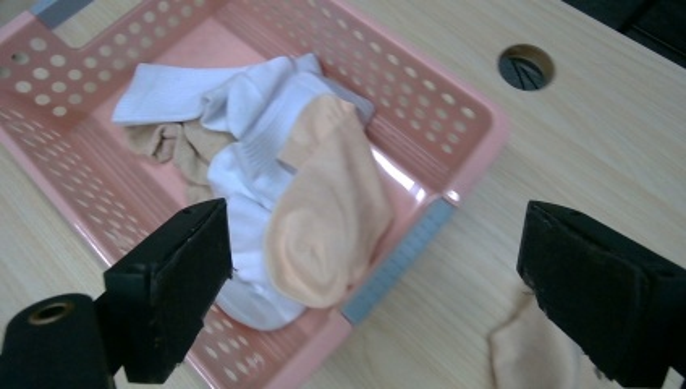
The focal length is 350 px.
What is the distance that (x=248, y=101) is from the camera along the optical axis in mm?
259

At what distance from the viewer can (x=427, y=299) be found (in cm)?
25.0

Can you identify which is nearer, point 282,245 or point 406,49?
point 406,49

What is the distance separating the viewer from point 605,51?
1.013ft

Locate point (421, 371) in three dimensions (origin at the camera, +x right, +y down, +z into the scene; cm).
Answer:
(5.3, 12.0, 23.6)

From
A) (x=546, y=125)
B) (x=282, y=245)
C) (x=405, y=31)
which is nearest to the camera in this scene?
(x=282, y=245)

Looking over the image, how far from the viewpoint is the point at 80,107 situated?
0.960 feet

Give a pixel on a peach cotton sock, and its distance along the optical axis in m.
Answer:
(327, 214), 0.238 m

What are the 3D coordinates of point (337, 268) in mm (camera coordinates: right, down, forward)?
(-3, 48, 226)

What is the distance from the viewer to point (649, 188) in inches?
10.61

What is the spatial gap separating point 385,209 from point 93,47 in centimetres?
25.9

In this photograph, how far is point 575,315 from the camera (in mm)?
74

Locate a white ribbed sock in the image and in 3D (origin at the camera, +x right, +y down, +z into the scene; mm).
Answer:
(243, 104), at (-72, -65, 257)

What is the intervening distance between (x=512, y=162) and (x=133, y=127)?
0.306m

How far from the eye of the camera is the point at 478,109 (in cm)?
20.8

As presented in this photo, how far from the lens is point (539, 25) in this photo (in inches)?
12.61

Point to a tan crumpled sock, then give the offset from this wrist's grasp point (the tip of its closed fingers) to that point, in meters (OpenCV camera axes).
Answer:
[173, 146], offset (-0.144, -0.044, 0.168)

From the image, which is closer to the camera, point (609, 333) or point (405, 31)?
point (609, 333)

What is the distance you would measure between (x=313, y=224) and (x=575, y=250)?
7.13 inches

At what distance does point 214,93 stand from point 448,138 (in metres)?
0.171
